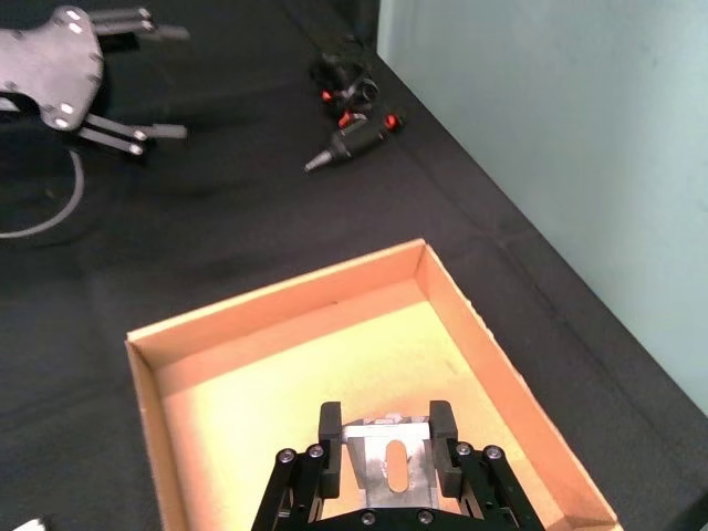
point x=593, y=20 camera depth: 21.7 inches
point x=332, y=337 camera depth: 11.9 inches
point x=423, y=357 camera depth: 11.8 inches
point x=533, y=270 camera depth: 14.0 inches
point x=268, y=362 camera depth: 11.3 inches
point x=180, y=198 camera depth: 14.2 inches
